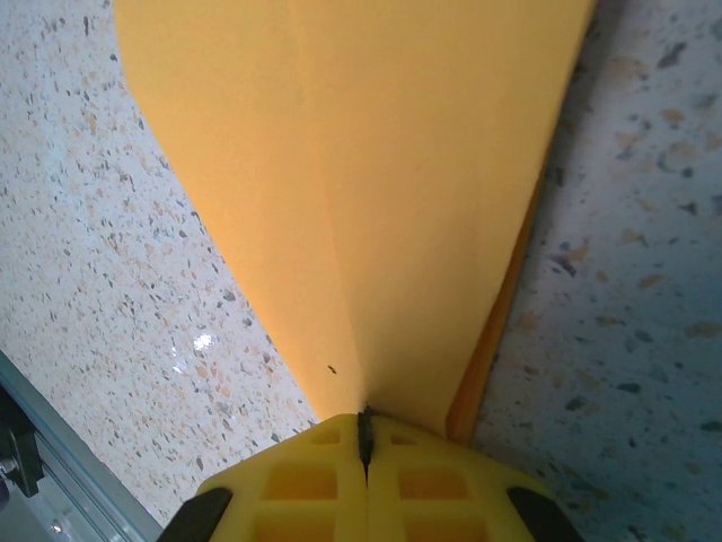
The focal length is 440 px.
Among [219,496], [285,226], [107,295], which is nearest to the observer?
[219,496]

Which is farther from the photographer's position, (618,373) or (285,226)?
(285,226)

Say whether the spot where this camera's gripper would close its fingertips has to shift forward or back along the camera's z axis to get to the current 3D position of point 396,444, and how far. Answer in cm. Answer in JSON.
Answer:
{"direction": "back", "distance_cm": 1.7}

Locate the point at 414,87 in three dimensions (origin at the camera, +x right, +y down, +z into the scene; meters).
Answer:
(0.007, -0.027, 0.063)

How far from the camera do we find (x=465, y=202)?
0.210 feet

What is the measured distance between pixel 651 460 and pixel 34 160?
19.2 cm

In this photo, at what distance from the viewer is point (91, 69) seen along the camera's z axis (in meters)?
0.115

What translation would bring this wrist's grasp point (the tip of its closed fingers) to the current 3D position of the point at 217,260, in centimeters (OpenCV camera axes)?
(-3.7, -3.8, 1.5)

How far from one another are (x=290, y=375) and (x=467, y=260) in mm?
57

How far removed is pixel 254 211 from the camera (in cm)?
9.1

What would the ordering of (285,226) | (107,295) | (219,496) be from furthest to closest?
(107,295) > (285,226) > (219,496)

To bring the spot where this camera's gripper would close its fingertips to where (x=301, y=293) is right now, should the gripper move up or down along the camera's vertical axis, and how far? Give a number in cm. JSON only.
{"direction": "up", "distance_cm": 3.1}

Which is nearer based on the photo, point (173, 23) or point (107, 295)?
point (173, 23)

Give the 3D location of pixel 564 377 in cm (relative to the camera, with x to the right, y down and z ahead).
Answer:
(3.0, 1.5, 6.6)

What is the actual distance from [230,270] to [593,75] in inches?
3.21

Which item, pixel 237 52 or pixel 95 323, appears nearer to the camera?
pixel 237 52

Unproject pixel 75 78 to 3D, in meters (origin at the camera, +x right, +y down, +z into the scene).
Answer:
(-0.080, -0.055, 0.121)

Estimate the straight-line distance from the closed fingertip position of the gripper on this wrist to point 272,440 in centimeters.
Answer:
3.7

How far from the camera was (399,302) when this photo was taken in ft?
0.251

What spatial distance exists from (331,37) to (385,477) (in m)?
0.067

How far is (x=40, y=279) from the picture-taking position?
184 millimetres

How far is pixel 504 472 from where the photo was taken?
0.217 ft

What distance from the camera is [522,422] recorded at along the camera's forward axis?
2.86 inches

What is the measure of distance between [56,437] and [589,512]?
27.9cm

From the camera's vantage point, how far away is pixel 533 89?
5.5 cm

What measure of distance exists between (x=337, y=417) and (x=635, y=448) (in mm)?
51

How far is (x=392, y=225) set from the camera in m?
0.072
